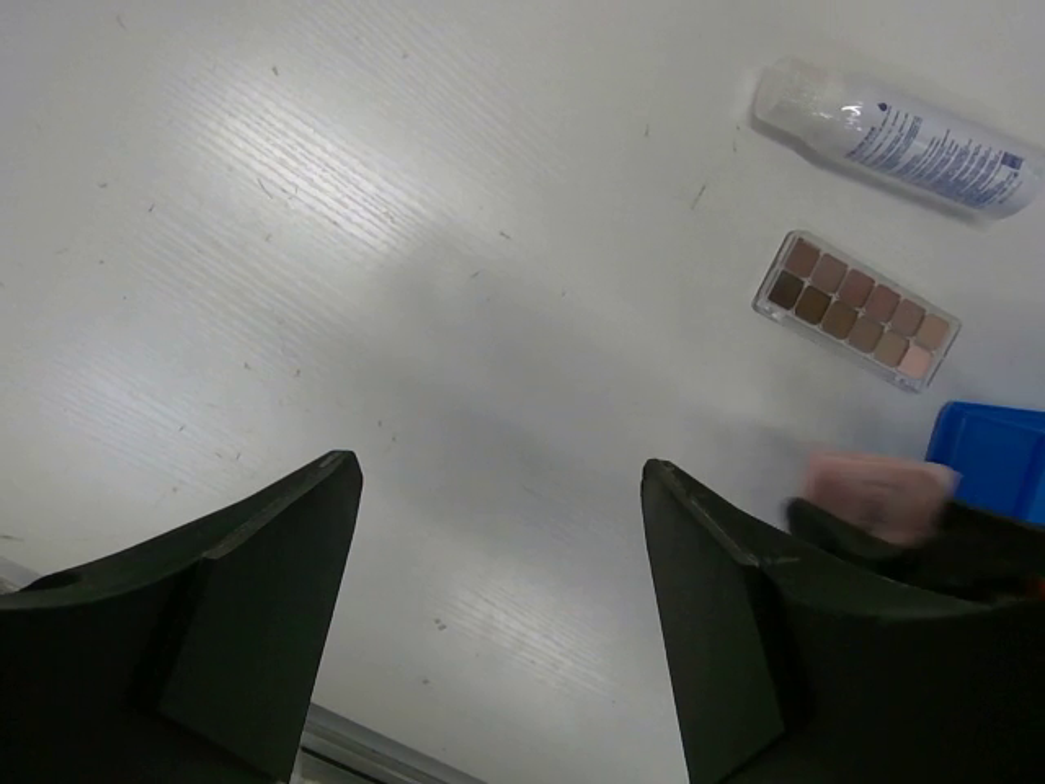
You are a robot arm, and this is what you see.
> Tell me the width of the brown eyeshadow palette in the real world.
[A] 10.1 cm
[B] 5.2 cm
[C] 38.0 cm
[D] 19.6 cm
[B] 5.2 cm
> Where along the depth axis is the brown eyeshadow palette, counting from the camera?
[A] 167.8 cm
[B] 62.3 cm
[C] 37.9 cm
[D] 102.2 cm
[C] 37.9 cm
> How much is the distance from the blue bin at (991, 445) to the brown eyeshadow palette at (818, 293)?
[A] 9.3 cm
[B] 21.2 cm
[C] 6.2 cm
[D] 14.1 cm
[D] 14.1 cm
